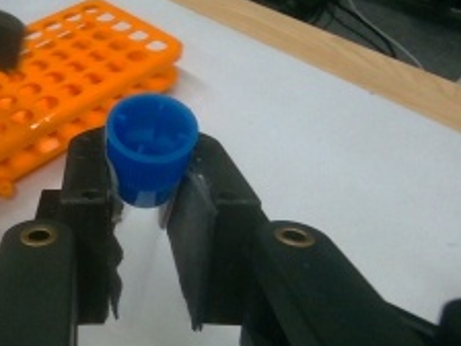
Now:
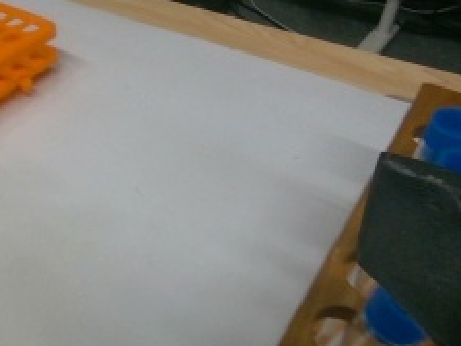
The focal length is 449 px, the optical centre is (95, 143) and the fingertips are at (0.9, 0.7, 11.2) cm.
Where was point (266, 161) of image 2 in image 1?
[415, 244]
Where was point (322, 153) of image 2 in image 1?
out of view
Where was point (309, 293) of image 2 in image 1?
out of view
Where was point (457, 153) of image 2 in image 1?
out of view
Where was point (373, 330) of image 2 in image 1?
out of view
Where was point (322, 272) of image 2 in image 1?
out of view
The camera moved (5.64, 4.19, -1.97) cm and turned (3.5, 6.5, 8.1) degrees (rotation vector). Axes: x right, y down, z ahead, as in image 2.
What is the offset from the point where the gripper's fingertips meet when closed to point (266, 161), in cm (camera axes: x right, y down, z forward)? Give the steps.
Match in image 1: (415, 244)
Lens distortion: small
Without the rotation = (415, 244) rotated by (-3.5, -6.5, -8.1) degrees = (359, 225)
Parallax in x = 359 - 266 = 93 px
Pixels from centre = 359 - 95 = 264 px
Depth = (focal length * move right - pixels from centre * move ahead) / parallax = (449 * 5.64 - 264 * (-1.97)) / 93 = (2532.36 - (-520.08)) / 93 = 3052.44 / 93 = 32.8 cm
Right of the camera = (x - centre x) * depth / focal length = (266 - 95) * 32.8 / 449 = 12.5 cm
Down from the camera = (y - centre y) * depth / focal length = (161 - 143) * 32.8 / 449 = 1.3 cm
From the fingertips = (right, down, depth) - fingertips = (12.5, 1.3, 32.8) - (0.9, 0.7, 11.2) = (11.6, 0.6, 21.6) cm
Is that point where the fingertips would close? no
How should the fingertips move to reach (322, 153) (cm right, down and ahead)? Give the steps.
Match in image 1: out of view, so can't triangulate
Depth by eye ~ 32.3 cm
Right of the camera = (x - centre x) * depth / focal length = (322 - 95) * 32.3 / 449 = 16.3 cm
Down from the camera = (y - centre y) * depth / focal length = (153 - 143) * 32.3 / 449 = 0.7 cm
From the fingertips = (right, down, depth) - fingertips = (16.3, 0.7, 32.3) - (0.9, 0.7, 11.2) = (15.4, 0.0, 21.1) cm
Is that point where the fingertips would close? no
